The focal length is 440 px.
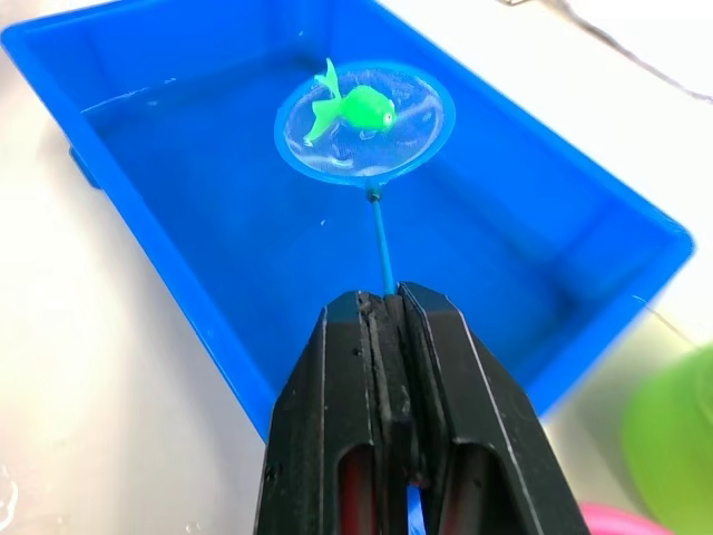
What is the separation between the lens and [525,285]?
243mm

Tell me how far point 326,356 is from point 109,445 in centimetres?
18.3

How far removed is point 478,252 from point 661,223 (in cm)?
8.8

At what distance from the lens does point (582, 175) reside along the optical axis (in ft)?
0.710

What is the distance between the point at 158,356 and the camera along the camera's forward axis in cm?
21.7

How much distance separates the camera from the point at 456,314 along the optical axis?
0.239ft

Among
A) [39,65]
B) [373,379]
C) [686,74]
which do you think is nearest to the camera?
[373,379]

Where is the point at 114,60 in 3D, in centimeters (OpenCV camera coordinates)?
(-14.8, -12.4, 26.3)

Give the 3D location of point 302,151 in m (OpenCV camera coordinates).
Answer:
(-0.022, -0.047, 0.181)

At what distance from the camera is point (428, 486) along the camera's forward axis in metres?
0.061

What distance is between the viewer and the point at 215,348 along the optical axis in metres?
0.142

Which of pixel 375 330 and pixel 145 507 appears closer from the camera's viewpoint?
pixel 375 330

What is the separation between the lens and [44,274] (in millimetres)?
237

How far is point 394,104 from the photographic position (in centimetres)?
18.9

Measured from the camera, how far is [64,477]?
188 millimetres

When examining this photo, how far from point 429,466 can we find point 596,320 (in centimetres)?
14.2

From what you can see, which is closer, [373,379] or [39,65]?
[373,379]

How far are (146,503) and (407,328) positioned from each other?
0.176 m

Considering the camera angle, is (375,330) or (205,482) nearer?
(375,330)

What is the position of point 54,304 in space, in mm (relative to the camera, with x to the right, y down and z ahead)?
(-160, 22, 228)

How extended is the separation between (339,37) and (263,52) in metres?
0.057

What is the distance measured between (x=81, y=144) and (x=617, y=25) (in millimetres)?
550

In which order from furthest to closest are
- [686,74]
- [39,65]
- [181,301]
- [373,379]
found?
[686,74]
[39,65]
[181,301]
[373,379]
